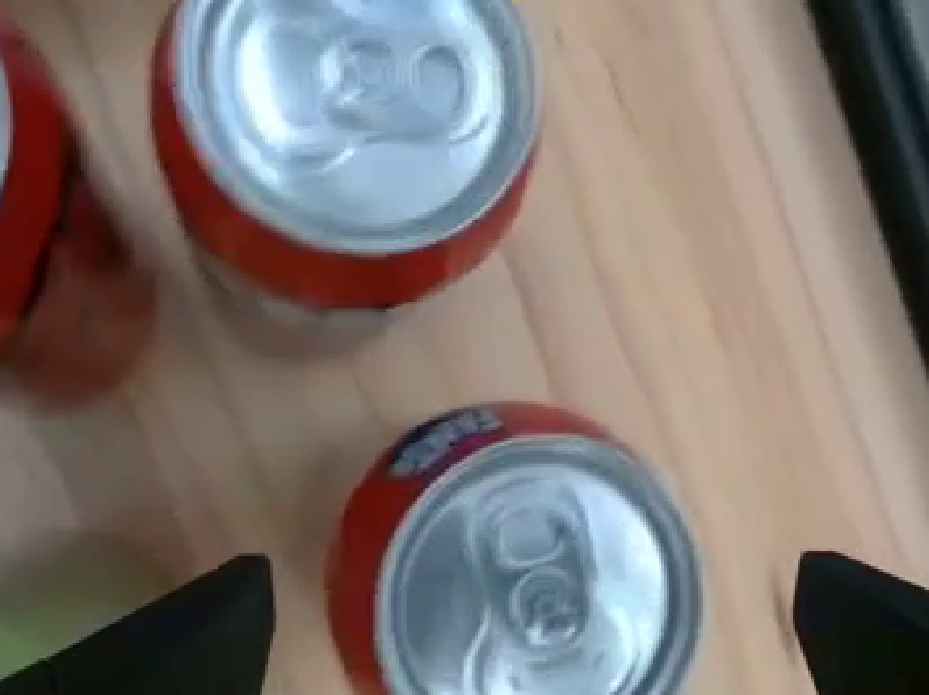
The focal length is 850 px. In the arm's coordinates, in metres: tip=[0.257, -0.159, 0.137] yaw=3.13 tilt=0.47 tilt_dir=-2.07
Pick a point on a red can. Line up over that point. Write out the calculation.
Red can: pixel (518, 586)
Spot straight below the gripper: (505, 568)
Offset right in the picture ≈ 0.002 m
Offset up in the picture ≈ -0.003 m
Picture right, in the arm's axes = (cos(yaw), sin(yaw)) = (cos(3.13), sin(3.13)) = (-1.000, 0.012)
Picture up, in the arm's axes = (-sin(yaw), cos(yaw)) = (-0.012, -1.000)
Move = offset right × picture right + offset up × picture up = 0.002 × (-1.000, 0.012) + (-0.003) × (-0.012, -1.000) = (-0.002, 0.003) m
Target = tip + move = (0.257, -0.159) + (-0.002, 0.003) = (0.255, -0.156) m
Distance to move = √((-0.002)² + 0.003²) = 0.004 m
Already lined up (within 0.02 m)? 0.004 < 0.02, so yes
